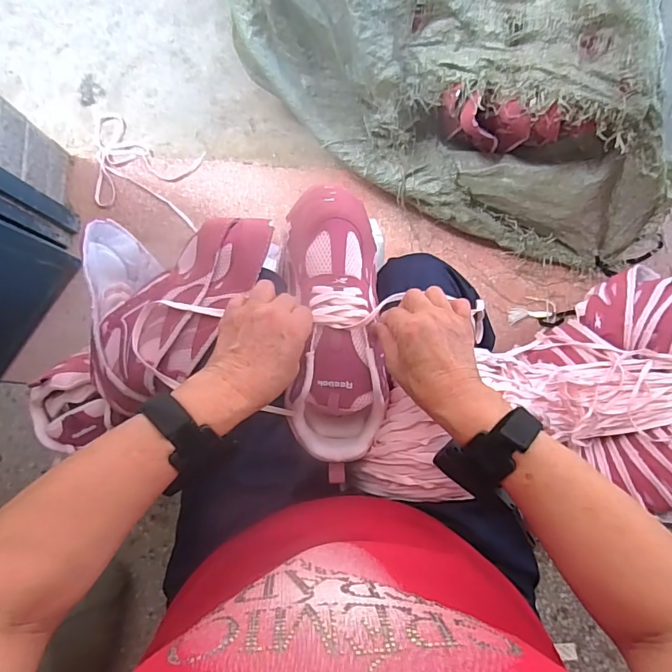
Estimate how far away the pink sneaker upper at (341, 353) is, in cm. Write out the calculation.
Edges: (331, 186), (339, 483)
True span ≈ 30.2 cm
Apparent span = √((339 - 331)² + (483 - 186)²) = 297 px
Focal length ≈ 460 px
Depth = focal length · true span / apparent span = 460 · 30.2 / 297 = 46.8 cm
